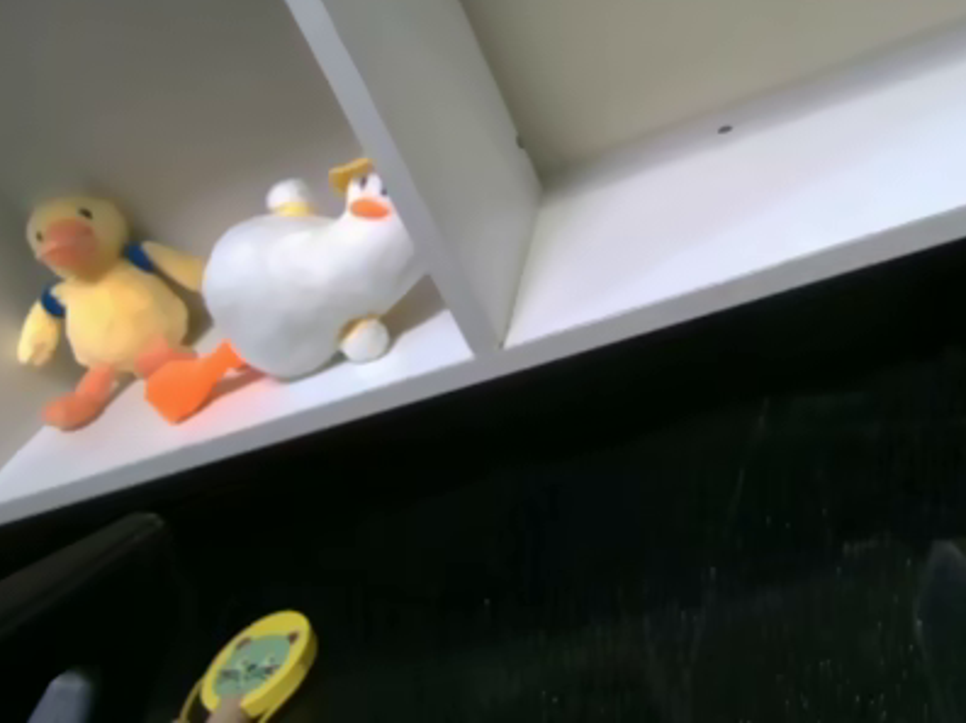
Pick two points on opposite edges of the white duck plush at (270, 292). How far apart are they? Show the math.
Real size ≈ 7.7 cm
Edge pixels: (248, 221), (297, 376)
Size in pixels = √((297 − 248)² + (376 − 221)²) = 163 px
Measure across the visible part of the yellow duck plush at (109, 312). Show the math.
Real size ≈ 11.7 cm
Edge pixels: (102, 408), (118, 209)
Size in pixels = √((118 − 102)² + (408 − 209)²) = 200 px
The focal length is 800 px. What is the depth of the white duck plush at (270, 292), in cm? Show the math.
Distance = focal length × real size / size in pixels = 800 × 7.7 / 163 = 37.8 cm
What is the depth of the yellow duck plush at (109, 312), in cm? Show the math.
Distance = focal length × real size / size in pixels = 800 × 11.7 / 200 = 46.8 cm
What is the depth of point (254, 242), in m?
0.364
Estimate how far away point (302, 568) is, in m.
0.412
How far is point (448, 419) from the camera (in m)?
0.473
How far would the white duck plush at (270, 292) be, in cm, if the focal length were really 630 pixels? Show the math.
Distance = focal length × real size / size in pixels = 630 × 7.7 / 163 = 29.8 cm
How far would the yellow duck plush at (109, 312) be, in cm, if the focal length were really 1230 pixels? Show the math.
Distance = focal length × real size / size in pixels = 1230 × 11.7 / 200 = 72.0 cm
